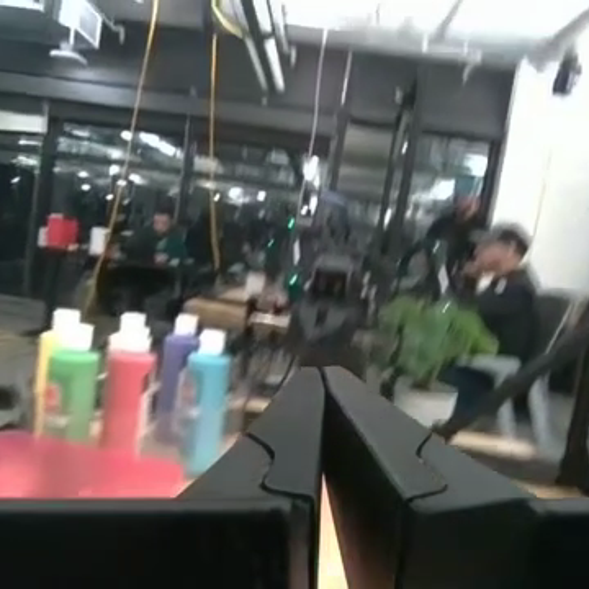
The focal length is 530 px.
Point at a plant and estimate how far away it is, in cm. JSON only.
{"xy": [432, 329], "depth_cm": 81.8}
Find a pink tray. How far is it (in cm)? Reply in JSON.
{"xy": [15, 467], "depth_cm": 51.7}
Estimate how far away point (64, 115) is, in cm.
461.8
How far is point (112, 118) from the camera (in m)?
4.590
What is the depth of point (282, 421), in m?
0.079
